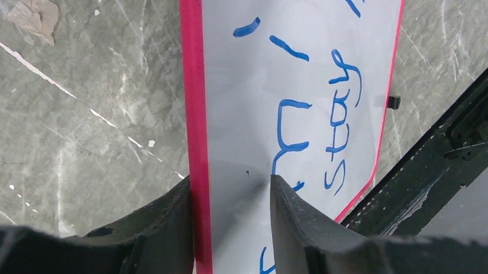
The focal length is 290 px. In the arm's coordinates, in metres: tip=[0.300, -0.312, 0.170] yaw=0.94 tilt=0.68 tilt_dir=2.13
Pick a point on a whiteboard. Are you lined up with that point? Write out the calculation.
Whiteboard: pixel (288, 72)
Spot straight below the gripper: (237, 179)
Error right in the image ≈ 0.030 m
Error up in the image ≈ 0.053 m
Image right, in the arm's axes = (cos(yaw), sin(yaw)) = (cos(0.94), sin(0.94)) = (0.590, 0.808)
Image up, in the arm's axes = (-sin(yaw), cos(yaw)) = (-0.808, 0.590)
Move = error right * image right + error up * image up = 0.030 * (0.590, 0.808) + 0.053 * (-0.808, 0.590) = (-0.025, 0.056) m
Goal = tip + move = (0.300, -0.312) + (-0.025, 0.056) = (0.275, -0.256) m
Distance to move = sqrt((-0.025)^2 + 0.056^2) = 0.061 m
Lined up (within 0.02 m)? 0.061 >= 0.02, so no
